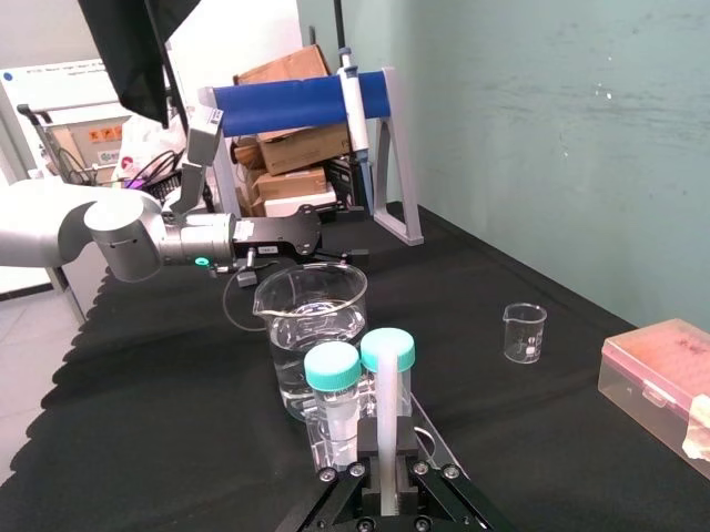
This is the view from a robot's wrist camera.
Tell me the distance from the viewpoint to the surface at (284, 249). (in inches) Measured from the camera, the surface at (284, 249) is 18.9 inches away.
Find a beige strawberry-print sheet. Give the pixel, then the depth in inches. I can't tell, because I don't see any beige strawberry-print sheet.
Tell me how far into the scene the surface at (138, 403) sits, measured from the camera. (in inches) The distance from the camera to the surface at (138, 403) is 16.9 inches.
Based on this photo, what's the distance between the rod at (389, 427) and the surface at (466, 190) in inches? The rod at (389, 427) and the surface at (466, 190) are 46.1 inches apart.
